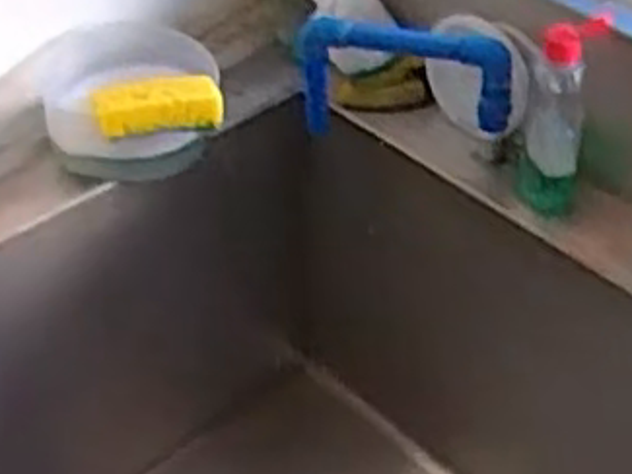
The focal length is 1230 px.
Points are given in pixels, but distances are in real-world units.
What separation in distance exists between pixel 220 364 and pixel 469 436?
0.268m

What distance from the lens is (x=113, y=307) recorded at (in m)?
1.276

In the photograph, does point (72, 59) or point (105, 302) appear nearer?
point (72, 59)

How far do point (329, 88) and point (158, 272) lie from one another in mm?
273

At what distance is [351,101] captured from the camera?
1.149 meters

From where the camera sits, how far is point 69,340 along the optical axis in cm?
126.8

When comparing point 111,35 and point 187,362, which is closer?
point 111,35

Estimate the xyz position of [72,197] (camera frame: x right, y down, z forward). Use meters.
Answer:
(-0.207, -0.034, 1.054)

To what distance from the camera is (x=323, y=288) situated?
122.8 centimetres

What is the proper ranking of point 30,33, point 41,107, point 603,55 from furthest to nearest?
point 30,33 > point 41,107 > point 603,55

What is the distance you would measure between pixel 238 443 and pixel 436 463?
0.208 metres

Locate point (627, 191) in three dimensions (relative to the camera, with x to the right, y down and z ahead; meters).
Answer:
(0.257, -0.038, 1.010)

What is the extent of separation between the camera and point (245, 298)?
4.146 feet

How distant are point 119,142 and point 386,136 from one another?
0.241 m

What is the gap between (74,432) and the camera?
129.2cm

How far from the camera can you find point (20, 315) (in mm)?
1153

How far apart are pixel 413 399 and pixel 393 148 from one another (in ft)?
0.916

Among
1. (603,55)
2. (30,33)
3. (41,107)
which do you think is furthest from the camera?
(30,33)

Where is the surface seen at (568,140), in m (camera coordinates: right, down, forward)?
(0.196, -0.074, 0.949)

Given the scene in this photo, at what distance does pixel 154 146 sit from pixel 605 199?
1.242 ft

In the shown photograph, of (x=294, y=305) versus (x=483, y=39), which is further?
(x=294, y=305)

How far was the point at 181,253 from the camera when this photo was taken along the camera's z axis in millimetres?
1249

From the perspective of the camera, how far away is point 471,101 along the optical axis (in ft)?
3.621
